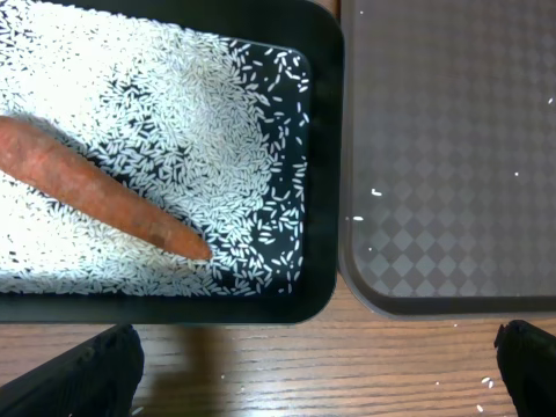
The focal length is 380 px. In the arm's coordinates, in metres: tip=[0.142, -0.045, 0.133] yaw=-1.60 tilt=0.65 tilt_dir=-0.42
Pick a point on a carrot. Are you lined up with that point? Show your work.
Carrot: at (24, 152)
Where the gripper would land if lowered straight down: (249, 294)
Gap right in the picture ≈ -0.115 m
Gap up in the picture ≈ 0.072 m
Picture right, in the arm's axes = (cos(yaw), sin(yaw)) = (cos(-1.60), sin(-1.60)) = (-0.029, -1.000)
Picture up, in the arm's axes = (-sin(yaw), cos(yaw)) = (1.000, -0.029)
Move = gap right * picture right + gap up * picture up = -0.115 * (-0.029, -1.000) + 0.072 * (1.000, -0.029) = (0.075, 0.113) m
New position = tip + move = (0.142, -0.045) + (0.075, 0.113) = (0.217, 0.068) m
Length of the move = sqrt(0.075^2 + 0.113^2) = 0.136 m
Lined up (within 0.02 m)? 0.136 >= 0.02, so no
